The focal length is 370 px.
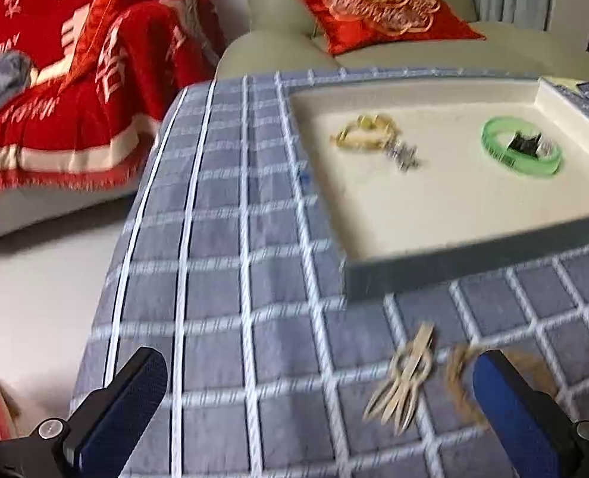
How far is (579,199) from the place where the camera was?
8.86 inches

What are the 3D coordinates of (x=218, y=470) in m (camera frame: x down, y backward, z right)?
(0.104, -0.139, -0.036)

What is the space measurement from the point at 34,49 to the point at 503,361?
1618 mm

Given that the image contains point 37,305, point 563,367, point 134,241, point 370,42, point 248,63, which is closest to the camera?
point 563,367

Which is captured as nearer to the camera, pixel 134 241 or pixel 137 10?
pixel 134 241

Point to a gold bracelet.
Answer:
[367,132]

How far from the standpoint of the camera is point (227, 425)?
0.15 metres

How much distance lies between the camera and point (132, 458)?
0.14 meters

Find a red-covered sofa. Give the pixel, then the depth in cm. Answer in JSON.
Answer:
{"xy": [53, 22], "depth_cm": 99.6}

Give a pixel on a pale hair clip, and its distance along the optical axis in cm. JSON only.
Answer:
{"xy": [404, 377], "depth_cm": 15.9}

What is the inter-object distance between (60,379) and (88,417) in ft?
3.12

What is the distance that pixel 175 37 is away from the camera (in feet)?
2.26

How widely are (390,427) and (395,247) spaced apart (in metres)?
0.11

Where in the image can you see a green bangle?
[522, 148]

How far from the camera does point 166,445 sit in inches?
5.84

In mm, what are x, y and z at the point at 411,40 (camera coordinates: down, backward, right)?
(-474, -748, 269)

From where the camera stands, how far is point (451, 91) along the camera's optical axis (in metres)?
0.33

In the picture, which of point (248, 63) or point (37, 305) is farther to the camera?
point (37, 305)

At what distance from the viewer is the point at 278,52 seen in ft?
2.19

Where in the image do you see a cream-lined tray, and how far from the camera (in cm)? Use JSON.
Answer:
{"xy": [499, 248], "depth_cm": 17.6}

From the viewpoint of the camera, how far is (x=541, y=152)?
0.25 m

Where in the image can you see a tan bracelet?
(455,386)

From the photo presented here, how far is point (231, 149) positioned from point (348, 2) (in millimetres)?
726
